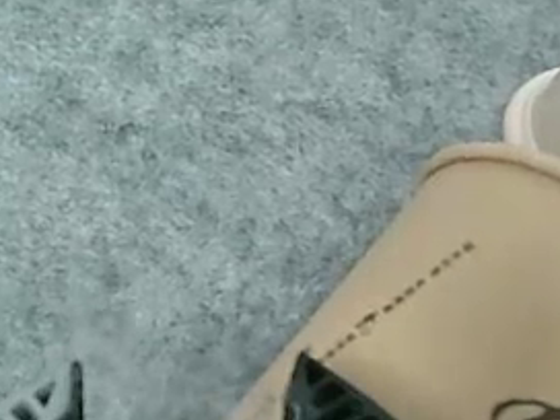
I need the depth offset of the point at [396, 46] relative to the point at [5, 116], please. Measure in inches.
1.5
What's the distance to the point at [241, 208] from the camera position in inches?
7.9
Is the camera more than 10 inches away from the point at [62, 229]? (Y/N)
N
